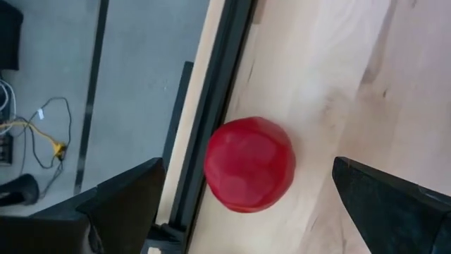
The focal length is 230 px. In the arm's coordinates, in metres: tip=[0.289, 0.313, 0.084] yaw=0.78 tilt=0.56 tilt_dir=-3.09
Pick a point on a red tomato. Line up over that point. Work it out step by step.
Red tomato: at (251, 164)
Spot straight below the gripper: (266, 161)
Error right in the picture ≈ -0.008 m
Error up in the picture ≈ -0.001 m
Picture right, in the arm's axes = (cos(yaw), sin(yaw)) = (cos(0.78), sin(0.78)) = (0.711, 0.703)
Picture up, in the arm's axes = (-sin(yaw), cos(yaw)) = (-0.703, 0.711)
Move = error right * picture right + error up * picture up = -0.008 * (0.711, 0.703) + (-0.001) * (-0.703, 0.711) = (-0.005, -0.006) m
New position = tip + move = (0.289, 0.313) + (-0.005, -0.006) = (0.284, 0.307) m
Length of the move = sqrt((-0.005)^2 + (-0.006)^2) = 0.008 m
Lined up already (within 0.02 m)? 0.008 < 0.02, so yes
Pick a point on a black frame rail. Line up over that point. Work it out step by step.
Black frame rail: at (211, 106)
Spot straight below the gripper: (266, 161)
Error right in the picture ≈ -0.055 m
Error up in the picture ≈ 0.039 m
Picture right, in the arm's axes = (cos(yaw), sin(yaw)) = (cos(0.78), sin(0.78)) = (0.711, 0.703)
Picture up, in the arm's axes = (-sin(yaw), cos(yaw)) = (-0.703, 0.711)
Move = error right * picture right + error up * picture up = -0.055 * (0.711, 0.703) + 0.039 * (-0.703, 0.711) = (-0.067, -0.011) m
New position = tip + move = (0.289, 0.313) + (-0.067, -0.011) = (0.222, 0.302) m
Length of the move = sqrt((-0.067)^2 + (-0.011)^2) = 0.068 m
Lined up already (within 0.02 m)? 0.068 >= 0.02, so no
